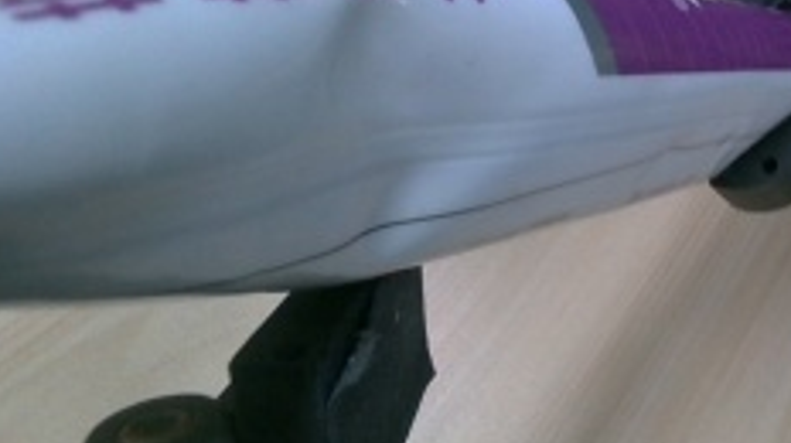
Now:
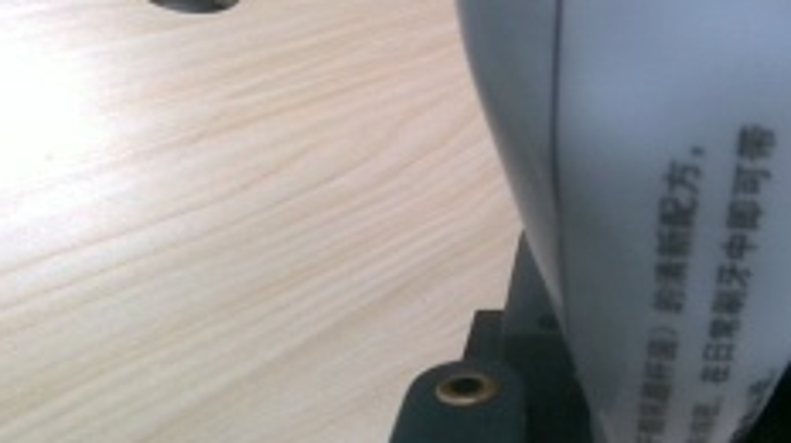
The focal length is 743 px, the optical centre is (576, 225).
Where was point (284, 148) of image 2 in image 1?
out of view
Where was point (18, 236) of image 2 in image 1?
out of view
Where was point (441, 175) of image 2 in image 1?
out of view
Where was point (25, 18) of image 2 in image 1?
out of view
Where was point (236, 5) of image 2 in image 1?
out of view
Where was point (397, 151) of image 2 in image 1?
out of view
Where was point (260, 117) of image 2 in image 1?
out of view
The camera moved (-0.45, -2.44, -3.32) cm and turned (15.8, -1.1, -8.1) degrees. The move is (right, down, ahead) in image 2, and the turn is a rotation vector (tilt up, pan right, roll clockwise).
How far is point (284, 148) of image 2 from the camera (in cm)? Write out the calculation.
Match in image 1: out of view, so can't triangulate
Depth ≈ 32.6 cm
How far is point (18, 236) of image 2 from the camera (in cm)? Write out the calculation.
Match in image 1: out of view, so can't triangulate
Depth ≈ 25.3 cm
